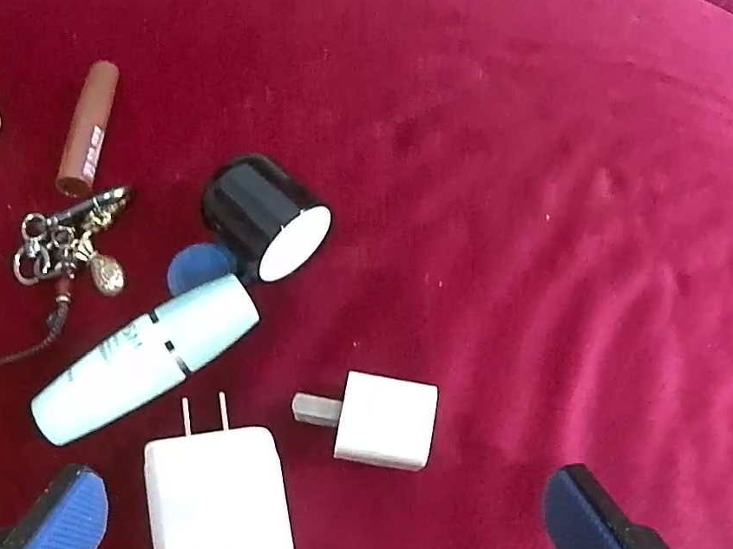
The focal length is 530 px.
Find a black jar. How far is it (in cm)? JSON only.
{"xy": [265, 215], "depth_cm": 17.4}
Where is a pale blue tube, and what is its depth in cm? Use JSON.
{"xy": [147, 366], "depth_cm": 16.8}
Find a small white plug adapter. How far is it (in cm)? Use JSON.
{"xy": [385, 419], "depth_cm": 16.1}
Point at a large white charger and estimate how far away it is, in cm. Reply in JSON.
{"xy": [219, 513], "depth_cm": 15.0}
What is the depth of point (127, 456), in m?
0.175
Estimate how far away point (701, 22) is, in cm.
30.8
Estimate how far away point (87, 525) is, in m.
0.101
